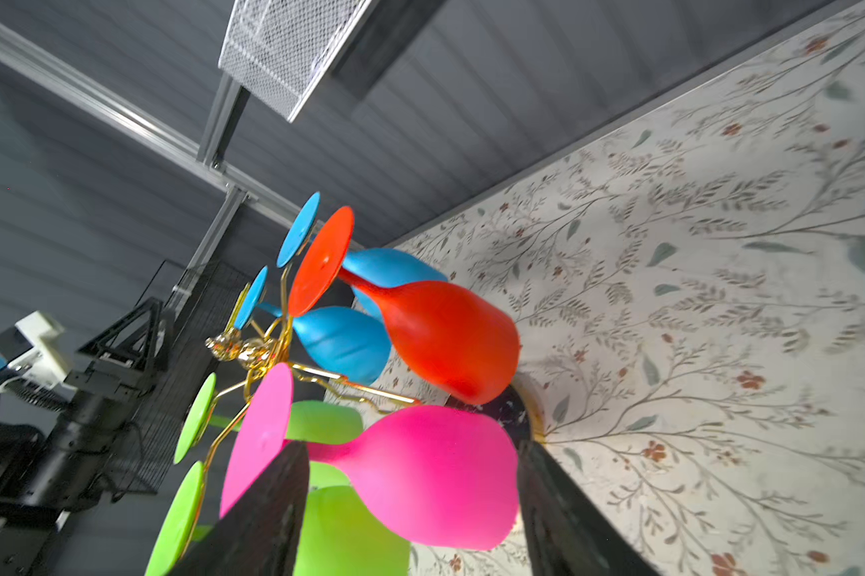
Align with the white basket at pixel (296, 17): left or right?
Left.

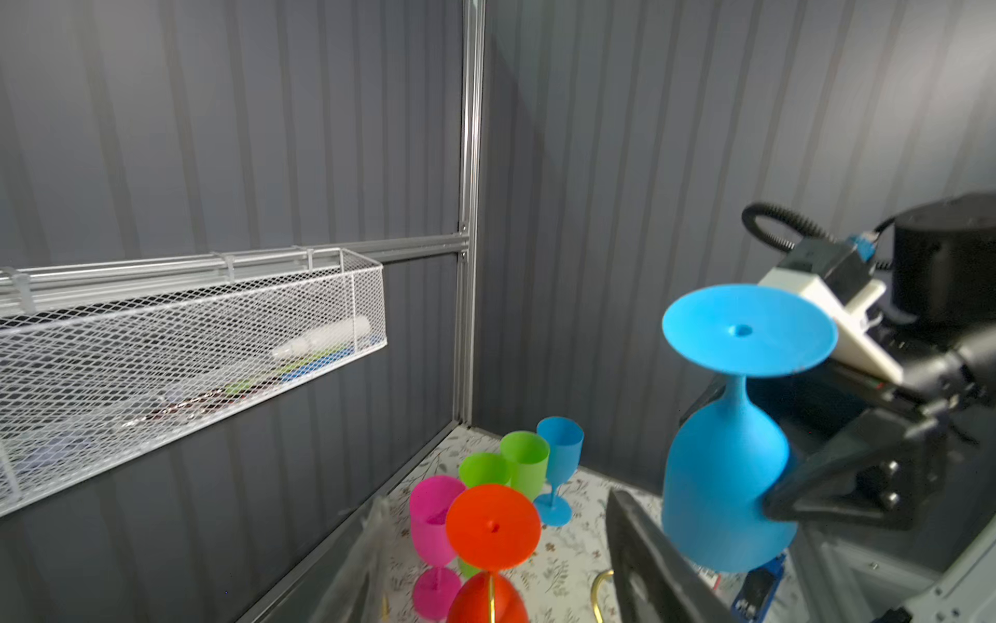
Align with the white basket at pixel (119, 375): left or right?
Left.

